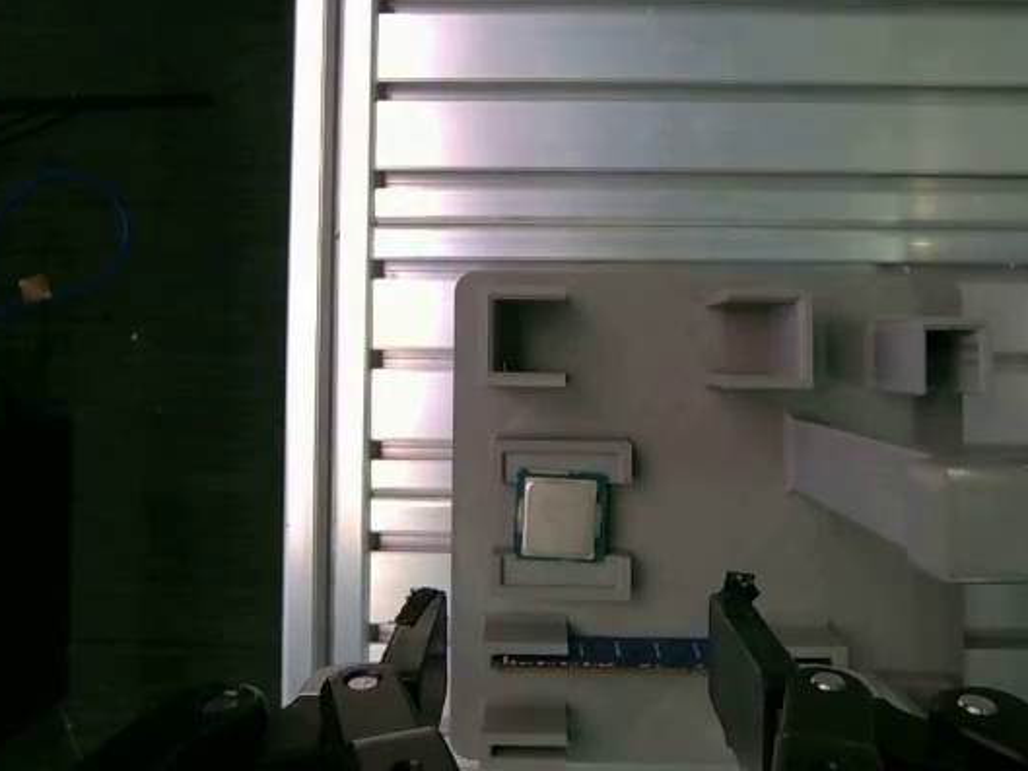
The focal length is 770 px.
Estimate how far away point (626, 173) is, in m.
0.34
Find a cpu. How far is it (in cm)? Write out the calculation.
Position in the image: (560, 515)
Edge pixels: (517, 514), (606, 518)
Size in the image = √((606 − 517)² + (518 − 514)²) = 89 px
Real size ≈ 3.7 cm
Depth = focal length × real size ÷ size in the image = 770 × 3.7 ÷ 89 = 32.0 cm
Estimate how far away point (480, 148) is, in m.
0.34
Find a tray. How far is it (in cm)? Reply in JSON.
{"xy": [690, 420], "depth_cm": 33.0}
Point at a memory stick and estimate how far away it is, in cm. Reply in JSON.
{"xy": [636, 653], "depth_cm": 31.2}
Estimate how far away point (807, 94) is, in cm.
34.2
